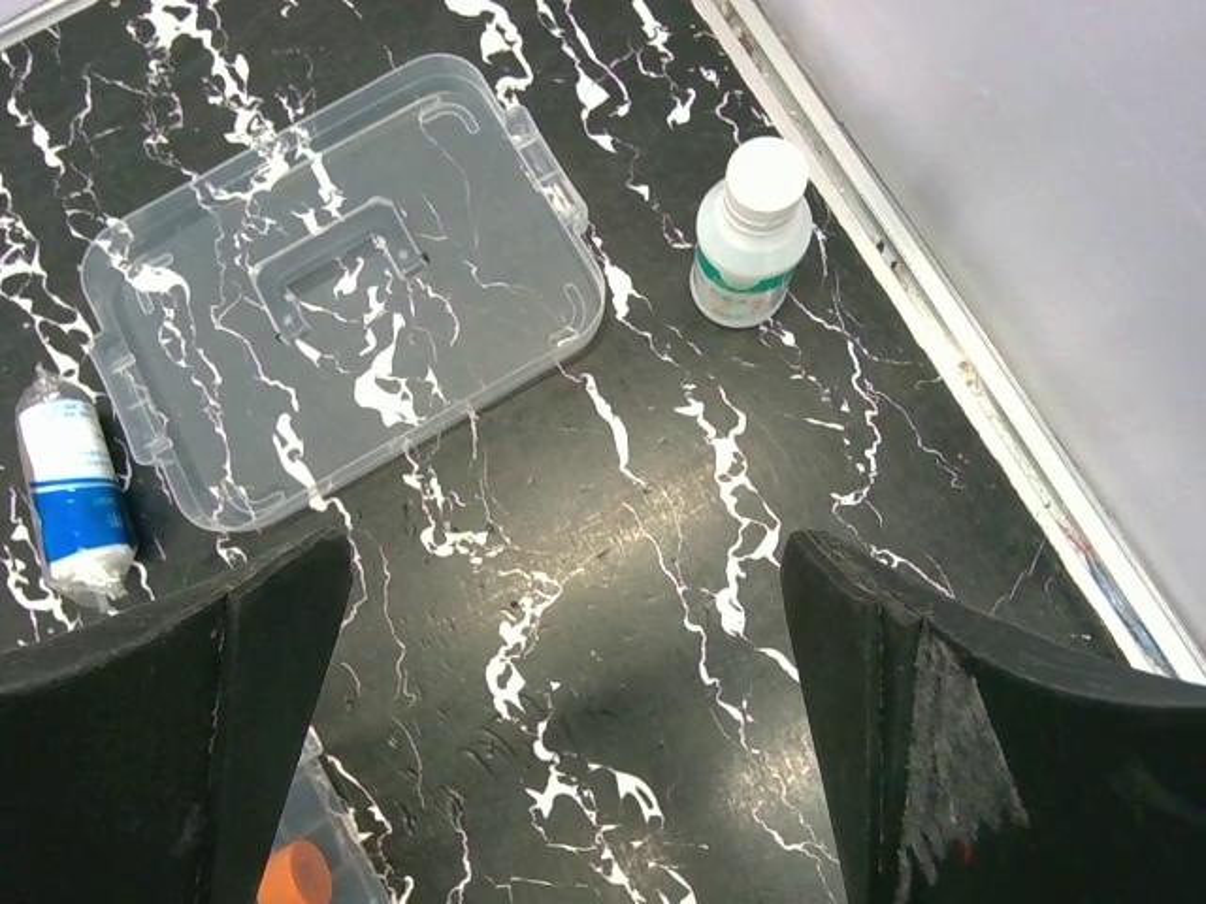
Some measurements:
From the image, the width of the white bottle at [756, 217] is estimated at 4.5 cm.
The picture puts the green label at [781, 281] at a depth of 31.0 cm.
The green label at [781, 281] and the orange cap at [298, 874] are 31.5 cm apart.
